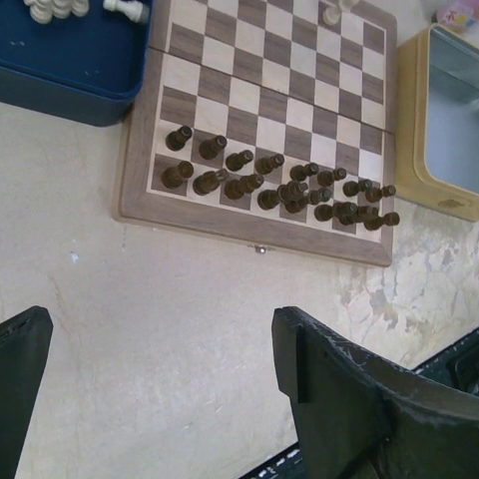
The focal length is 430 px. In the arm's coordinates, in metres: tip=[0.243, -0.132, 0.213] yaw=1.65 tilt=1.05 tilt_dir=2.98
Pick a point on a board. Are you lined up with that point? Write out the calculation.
Board: at (286, 107)
Spot straight below the gripper: (74, 317)
Offset right in the image: about 0.181 m
Offset up in the image: about 0.196 m
Image right, in the arm's axes = (cos(yaw), sin(yaw)) = (cos(1.65), sin(1.65)) = (-0.079, 0.997)
Image up, in the arm's axes = (-sin(yaw), cos(yaw)) = (-0.997, -0.079)
Move = offset right * image right + offset up * image up = 0.181 * (-0.079, 0.997) + 0.196 * (-0.997, -0.079) = (-0.210, 0.165) m
Target = tip + move = (0.243, -0.132) + (-0.210, 0.165) = (0.033, 0.033) m
Length of the move = sqrt((-0.210)^2 + 0.165^2) = 0.267 m
Lined up (within 0.02 m)? 0.267 >= 0.02, so no
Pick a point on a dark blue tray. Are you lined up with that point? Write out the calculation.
Dark blue tray: at (69, 57)
Spot straight below the gripper: (74, 317)
Offset right in the image: about -0.018 m
Offset up in the image: about 0.209 m
Image right, in the arm's axes = (cos(yaw), sin(yaw)) = (cos(1.65), sin(1.65)) = (-0.079, 0.997)
Image up, in the arm's axes = (-sin(yaw), cos(yaw)) = (-0.997, -0.079)
Move = offset right * image right + offset up * image up = -0.018 * (-0.079, 0.997) + 0.209 * (-0.997, -0.079) = (-0.207, -0.034) m
Target = tip + move = (0.243, -0.132) + (-0.207, -0.034) = (0.036, -0.166) m
Length of the move = sqrt((-0.207)^2 + (-0.034)^2) = 0.210 m
Lined up (within 0.02 m)? 0.210 >= 0.02, so no
